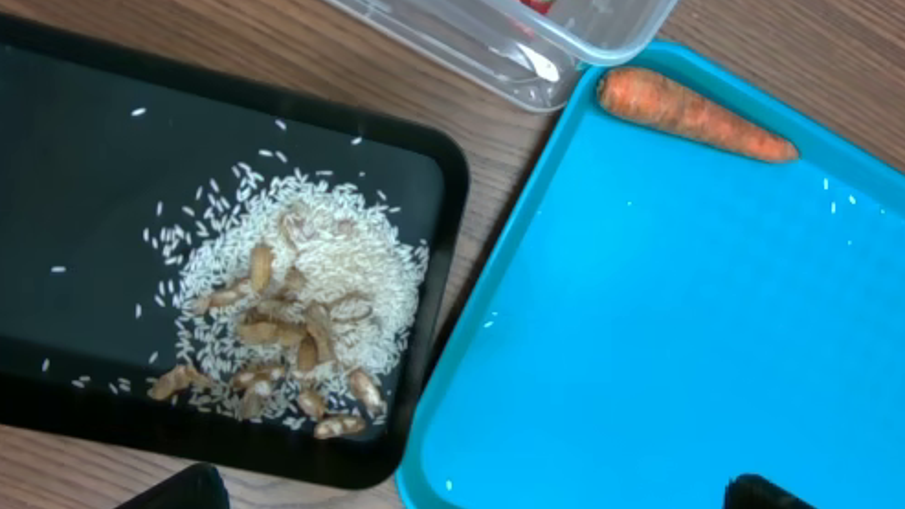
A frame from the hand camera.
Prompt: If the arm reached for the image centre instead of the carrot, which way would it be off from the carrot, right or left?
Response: left

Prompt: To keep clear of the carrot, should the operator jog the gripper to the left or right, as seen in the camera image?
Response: left

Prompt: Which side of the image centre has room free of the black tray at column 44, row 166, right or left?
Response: right

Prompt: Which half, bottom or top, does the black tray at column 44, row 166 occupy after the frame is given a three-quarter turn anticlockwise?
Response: top

